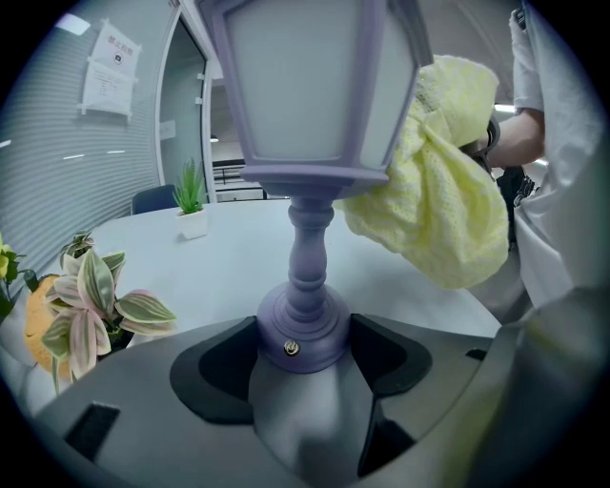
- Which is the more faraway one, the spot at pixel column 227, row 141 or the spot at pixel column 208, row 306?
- The spot at pixel column 227, row 141.
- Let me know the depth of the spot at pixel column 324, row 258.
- 6.4 cm.
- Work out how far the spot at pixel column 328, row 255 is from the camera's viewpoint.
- 20.4 cm.
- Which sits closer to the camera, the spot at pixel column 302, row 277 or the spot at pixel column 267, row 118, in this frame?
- The spot at pixel column 267, row 118.
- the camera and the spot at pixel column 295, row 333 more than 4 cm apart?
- Yep.
